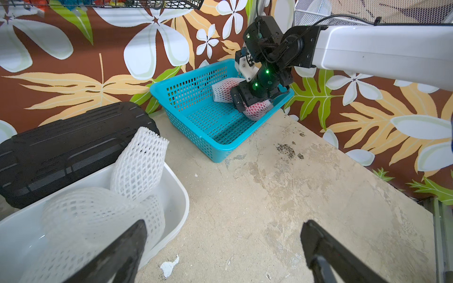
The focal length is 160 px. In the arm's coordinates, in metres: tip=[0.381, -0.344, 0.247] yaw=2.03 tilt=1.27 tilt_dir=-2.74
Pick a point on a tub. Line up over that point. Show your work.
Tub: at (176, 196)
Going straight down, the gripper lands at: (201, 281)
Offset right in the image ≈ -0.060 m
Offset up in the image ≈ 0.110 m
Image right, in the arm's axes = (cos(yaw), sin(yaw)) = (cos(2.03), sin(2.03)) = (-0.443, 0.896)
Image up, in the arm's axes = (-sin(yaw), cos(yaw)) = (-0.896, -0.443)
Move = offset right × image right + offset up × image up = -0.060 × (-0.443, 0.896) + 0.110 × (-0.896, -0.443) = (-0.072, -0.102) m
New position = tip + move = (0.381, -0.344) + (-0.072, -0.102) = (0.309, -0.446) m
Distance to move = √((-0.072)² + (-0.102)²) = 0.125 m
Lined up before the move (within 0.02 m)? 0.125 ≥ 0.02, so no
